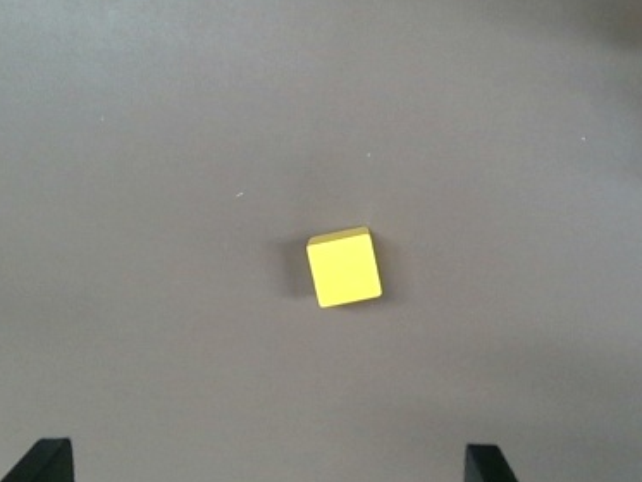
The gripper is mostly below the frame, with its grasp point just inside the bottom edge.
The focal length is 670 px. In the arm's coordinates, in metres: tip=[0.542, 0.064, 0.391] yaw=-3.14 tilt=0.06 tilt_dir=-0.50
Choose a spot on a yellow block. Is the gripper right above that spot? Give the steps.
Yellow block: pixel (339, 257)
Where the gripper would land: (325, 256)
Offset right in the image ≈ 0.011 m
Offset up in the image ≈ 0.000 m
Image right, in the arm's axes = (cos(yaw), sin(yaw)) = (cos(-3.14), sin(-3.14)) = (-1.000, -0.002)
Image up, in the arm's axes = (-sin(yaw), cos(yaw)) = (0.002, -1.000)
Move = offset right × image right + offset up × image up = 0.011 × (-1.000, -0.002) + 0.000 × (0.002, -1.000) = (-0.011, 0.000) m
New position = tip + move = (0.542, 0.064) + (-0.011, 0.000) = (0.531, 0.064) m
Length of the move = √((-0.011)² + 0.000²) = 0.011 m
Lined up (within 0.02 m)? 0.011 < 0.02, so yes
